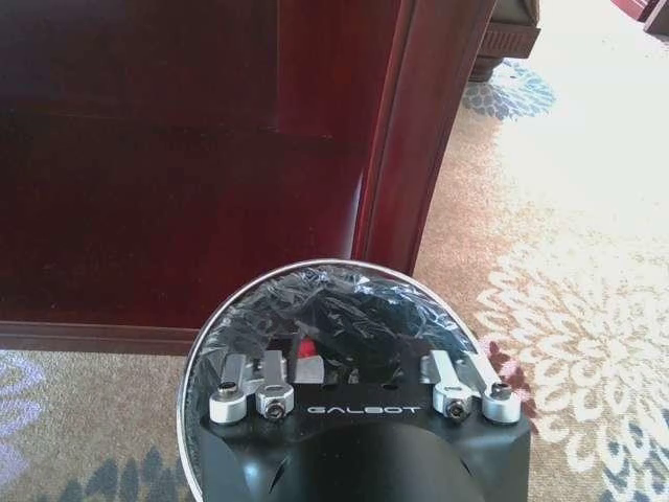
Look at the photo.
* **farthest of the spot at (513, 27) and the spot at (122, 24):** the spot at (513, 27)
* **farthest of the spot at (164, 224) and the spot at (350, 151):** the spot at (350, 151)
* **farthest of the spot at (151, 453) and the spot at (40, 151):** the spot at (40, 151)
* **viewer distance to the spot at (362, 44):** 627 millimetres
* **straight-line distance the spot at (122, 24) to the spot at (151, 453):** 613 millimetres
